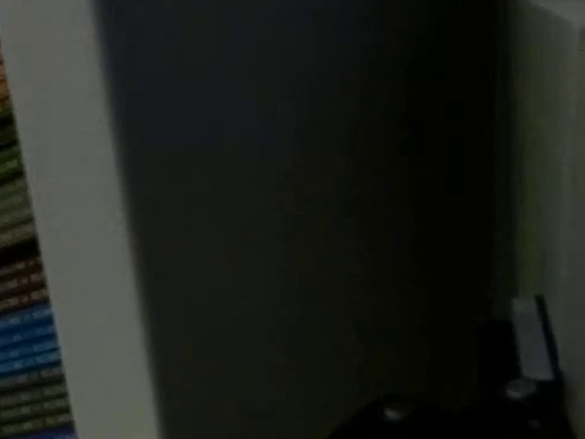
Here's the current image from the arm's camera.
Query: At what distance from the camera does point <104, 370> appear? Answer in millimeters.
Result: 181 millimeters.
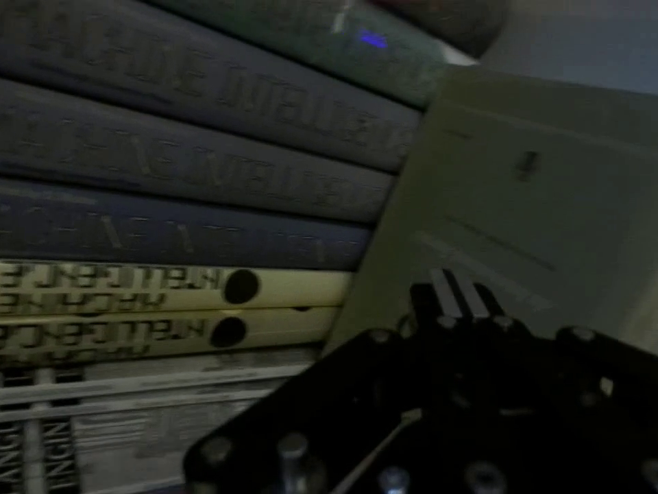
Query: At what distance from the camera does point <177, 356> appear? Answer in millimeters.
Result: 282 millimeters.
